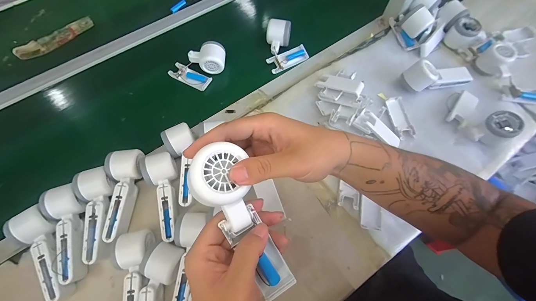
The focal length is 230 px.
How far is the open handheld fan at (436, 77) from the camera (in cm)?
53.3
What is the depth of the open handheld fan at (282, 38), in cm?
57.9
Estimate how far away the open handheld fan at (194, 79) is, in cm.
55.8
